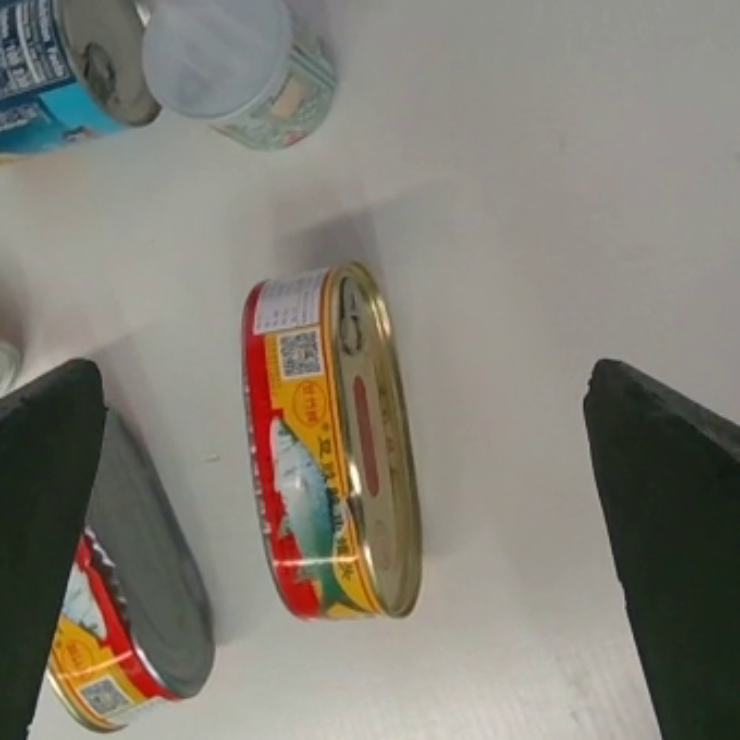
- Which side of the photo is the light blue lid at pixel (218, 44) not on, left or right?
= right
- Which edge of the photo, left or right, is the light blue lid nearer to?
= left
